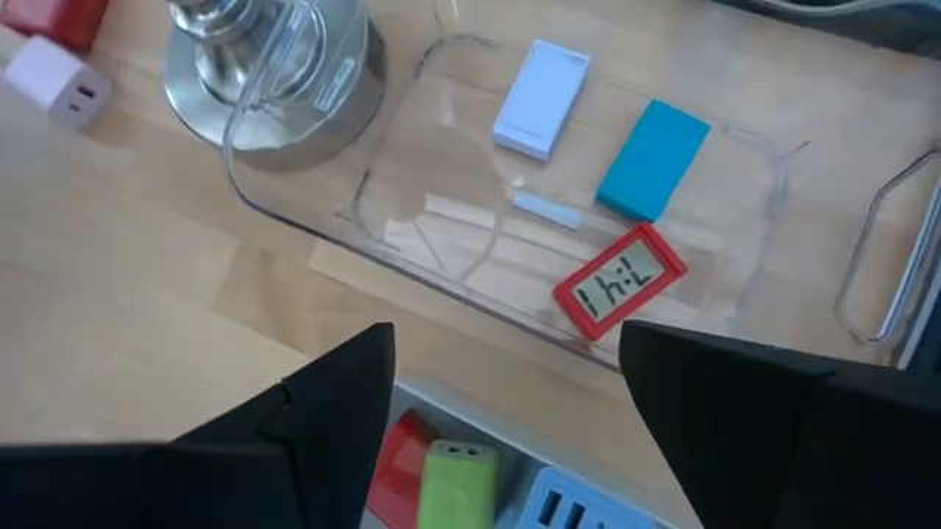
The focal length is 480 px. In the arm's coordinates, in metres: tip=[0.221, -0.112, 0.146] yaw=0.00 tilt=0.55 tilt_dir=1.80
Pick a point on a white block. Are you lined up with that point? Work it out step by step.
White block: pixel (550, 80)
Going straight down, the gripper lands at: (527, 345)
Offset right in the picture ≈ 0.016 m
Offset up in the picture ≈ 0.147 m
Picture right, in the arm's axes = (cos(yaw), sin(yaw)) = (cos(0.00), sin(0.00)) = (1.000, 0.000)
Picture up, in the arm's axes = (-sin(yaw), cos(yaw)) = (0.000, 1.000)
Move = offset right · picture right + offset up · picture up = 0.016 · (1.000, 0.000) + 0.147 · (0.000, 1.000) = (0.016, 0.147) m
New position = tip + move = (0.221, -0.112) + (0.016, 0.147) = (0.237, 0.035) m
Distance to move = √(0.016² + 0.147²) = 0.148 m
Lined up (within 0.02 m)? 0.148 ≥ 0.02, so no
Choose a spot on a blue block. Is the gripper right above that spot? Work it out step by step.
Blue block: pixel (652, 163)
Going straight down, the gripper lands at: (527, 345)
Offset right in the picture ≈ 0.068 m
Offset up in the picture ≈ 0.095 m
Picture right, in the arm's axes = (cos(yaw), sin(yaw)) = (cos(0.00), sin(0.00)) = (1.000, 0.000)
Picture up, in the arm's axes = (-sin(yaw), cos(yaw)) = (0.000, 1.000)
Move = offset right · picture right + offset up · picture up = 0.068 · (1.000, 0.000) + 0.095 · (0.000, 1.000) = (0.068, 0.095) m
New position = tip + move = (0.221, -0.112) + (0.068, 0.095) = (0.289, -0.017) m
Distance to move = √(0.068² + 0.095²) = 0.117 m
Lined up (within 0.02 m)? 0.117 ≥ 0.02, so no
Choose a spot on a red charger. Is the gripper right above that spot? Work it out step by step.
Red charger: pixel (80, 24)
Going straight down, the gripper lands at: (527, 345)
Offset right in the picture ≈ -0.296 m
Offset up in the picture ≈ 0.213 m
Picture right, in the arm's axes = (cos(yaw), sin(yaw)) = (cos(0.00), sin(0.00)) = (1.000, 0.000)
Picture up, in the arm's axes = (-sin(yaw), cos(yaw)) = (0.000, 1.000)
Move = offset right · picture right + offset up · picture up = -0.296 · (1.000, 0.000) + 0.213 · (0.000, 1.000) = (-0.296, 0.213) m
New position = tip + move = (0.221, -0.112) + (-0.296, 0.213) = (-0.075, 0.101) m
Distance to move = √((-0.296)² + 0.213²) = 0.365 m
Lined up (within 0.02 m)? 0.365 ≥ 0.02, so no
